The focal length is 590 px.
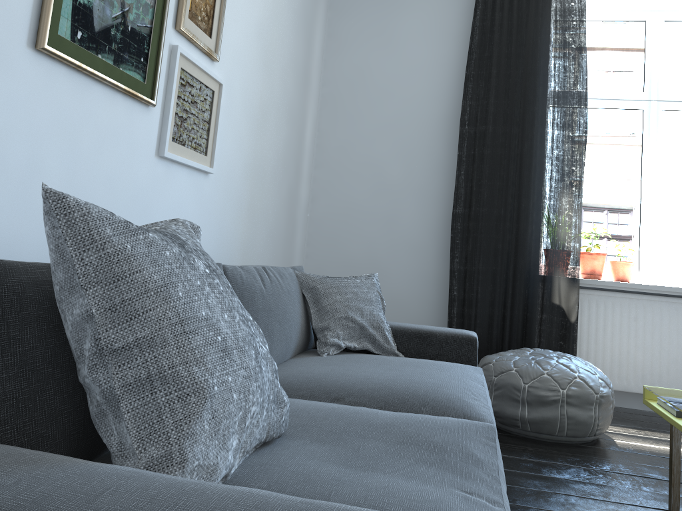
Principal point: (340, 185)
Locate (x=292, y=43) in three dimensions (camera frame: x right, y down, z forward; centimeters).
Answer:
(-29, -84, 348)

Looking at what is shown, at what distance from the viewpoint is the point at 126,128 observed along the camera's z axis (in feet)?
6.10

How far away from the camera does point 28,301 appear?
947 millimetres

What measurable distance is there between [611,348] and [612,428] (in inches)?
25.0

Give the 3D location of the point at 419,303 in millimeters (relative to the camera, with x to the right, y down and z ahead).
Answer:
(519, 773, 3856)

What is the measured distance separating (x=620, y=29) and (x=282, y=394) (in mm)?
4115

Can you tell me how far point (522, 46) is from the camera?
3803 millimetres

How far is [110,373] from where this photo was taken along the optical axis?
0.85m

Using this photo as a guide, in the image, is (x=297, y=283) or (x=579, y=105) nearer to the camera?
(x=297, y=283)

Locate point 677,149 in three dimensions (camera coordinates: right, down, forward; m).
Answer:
(2.36, -0.26, 4.13)

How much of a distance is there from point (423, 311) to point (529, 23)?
2.00m

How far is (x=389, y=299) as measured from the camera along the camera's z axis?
390 cm

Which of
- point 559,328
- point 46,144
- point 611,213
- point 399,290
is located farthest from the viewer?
point 611,213

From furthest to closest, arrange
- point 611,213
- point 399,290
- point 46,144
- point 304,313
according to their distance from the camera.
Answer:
point 611,213 → point 399,290 → point 304,313 → point 46,144

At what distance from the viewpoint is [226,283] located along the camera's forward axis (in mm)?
1110

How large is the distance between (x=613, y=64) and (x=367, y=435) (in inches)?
151

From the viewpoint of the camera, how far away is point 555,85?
3739mm

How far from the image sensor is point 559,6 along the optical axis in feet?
12.5

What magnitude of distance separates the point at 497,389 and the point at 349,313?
94 cm

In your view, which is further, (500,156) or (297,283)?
(500,156)

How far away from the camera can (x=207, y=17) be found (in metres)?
2.36

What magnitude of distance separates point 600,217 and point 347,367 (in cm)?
280
